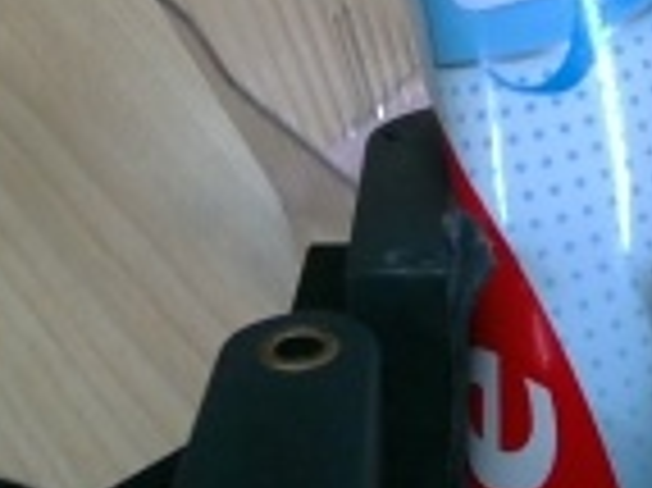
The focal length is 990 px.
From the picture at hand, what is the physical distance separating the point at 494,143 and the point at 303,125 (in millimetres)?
203

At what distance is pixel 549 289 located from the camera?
0.082 metres

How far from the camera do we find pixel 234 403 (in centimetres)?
6.8

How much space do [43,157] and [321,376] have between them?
0.271 metres

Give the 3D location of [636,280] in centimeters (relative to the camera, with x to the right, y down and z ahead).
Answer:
(2.6, 0.3, 8.1)

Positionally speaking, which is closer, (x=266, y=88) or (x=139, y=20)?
(x=266, y=88)

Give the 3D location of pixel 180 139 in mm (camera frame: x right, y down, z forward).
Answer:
(-44, -33, 317)

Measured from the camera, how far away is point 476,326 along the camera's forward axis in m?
0.084

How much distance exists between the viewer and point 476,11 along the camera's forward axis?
0.268 ft

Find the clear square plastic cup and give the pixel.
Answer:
(248,20)

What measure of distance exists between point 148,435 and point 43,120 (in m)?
0.111

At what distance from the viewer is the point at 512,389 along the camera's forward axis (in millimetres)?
82

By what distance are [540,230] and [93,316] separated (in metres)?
0.233

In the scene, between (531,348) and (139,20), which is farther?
(139,20)

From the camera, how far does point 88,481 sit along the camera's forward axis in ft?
0.915

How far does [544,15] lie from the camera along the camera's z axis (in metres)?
0.080

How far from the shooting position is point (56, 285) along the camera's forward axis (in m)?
0.305

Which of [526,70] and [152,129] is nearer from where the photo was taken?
[526,70]
